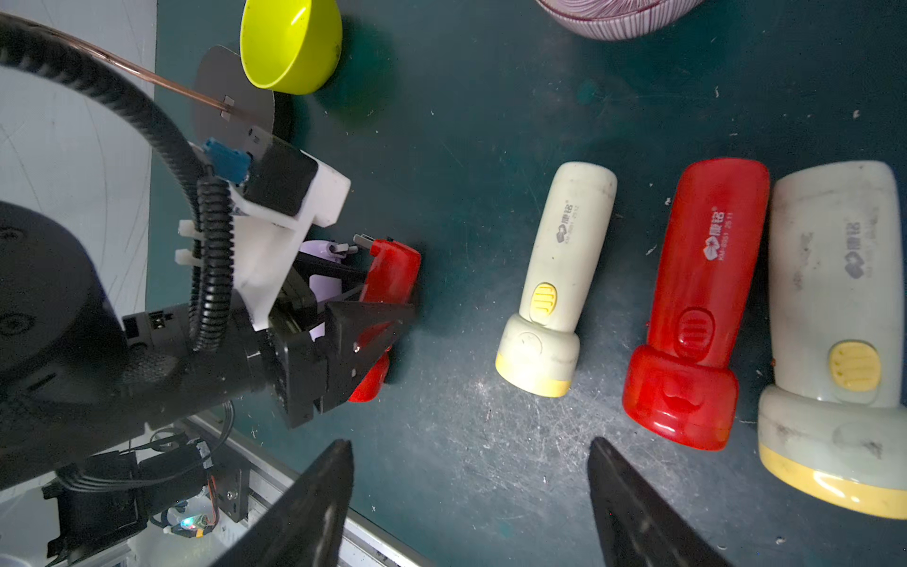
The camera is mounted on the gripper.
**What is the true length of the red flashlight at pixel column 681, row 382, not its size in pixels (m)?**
About 0.121m.

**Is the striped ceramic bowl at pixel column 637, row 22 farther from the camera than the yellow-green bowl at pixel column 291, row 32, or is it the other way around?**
That would be the yellow-green bowl.

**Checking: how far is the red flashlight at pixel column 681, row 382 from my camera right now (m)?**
It's 0.142m away.

